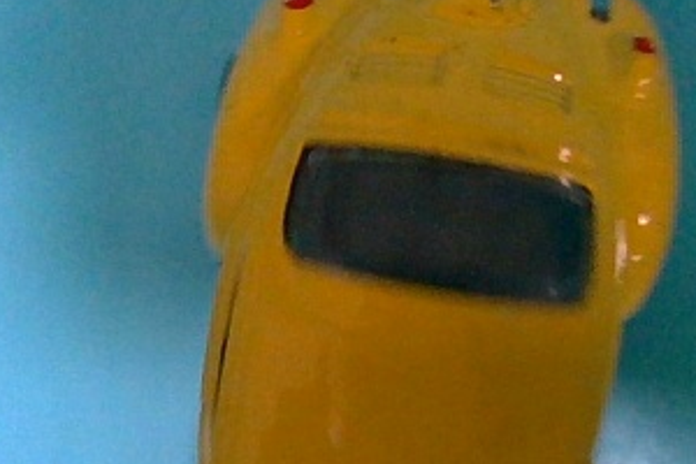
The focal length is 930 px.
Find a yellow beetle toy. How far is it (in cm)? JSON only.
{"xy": [421, 416], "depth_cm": 8.1}
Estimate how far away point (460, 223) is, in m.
0.080
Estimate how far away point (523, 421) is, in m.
0.081
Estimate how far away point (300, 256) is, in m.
0.082
